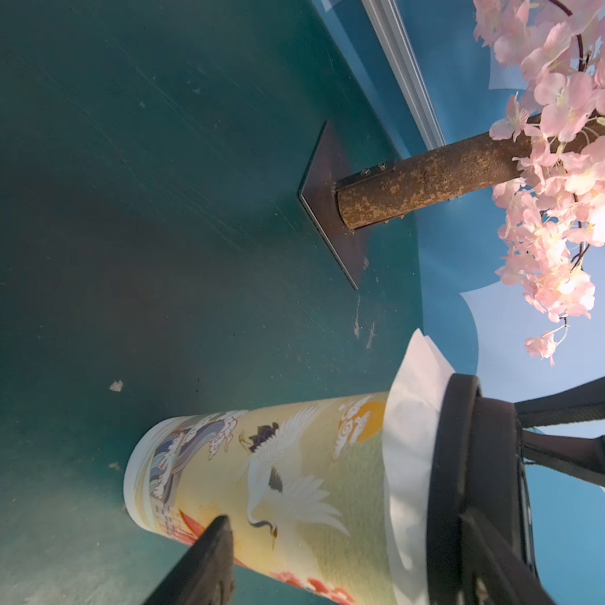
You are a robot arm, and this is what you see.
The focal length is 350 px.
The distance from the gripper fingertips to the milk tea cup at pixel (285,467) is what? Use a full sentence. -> The milk tea cup at pixel (285,467) sits 4.1 cm from the gripper's fingertips.
